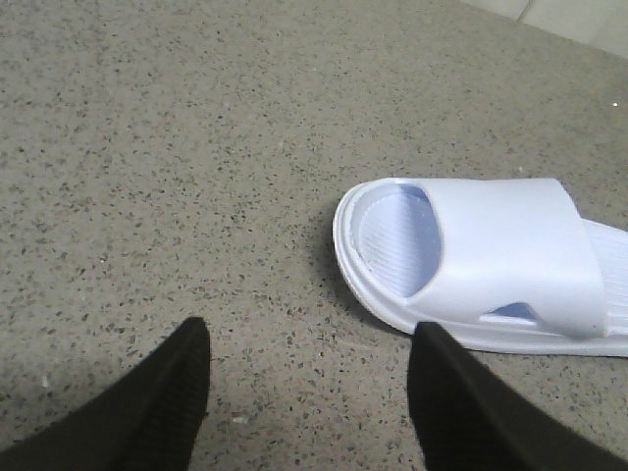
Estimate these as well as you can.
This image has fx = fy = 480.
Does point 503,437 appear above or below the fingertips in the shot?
below

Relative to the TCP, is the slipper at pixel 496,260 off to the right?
yes

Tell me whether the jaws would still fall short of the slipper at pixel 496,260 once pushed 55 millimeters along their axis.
yes

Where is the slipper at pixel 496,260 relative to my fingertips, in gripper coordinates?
right: 88 millimeters, then down: 29 millimeters, then forward: 111 millimeters

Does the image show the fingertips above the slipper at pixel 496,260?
no

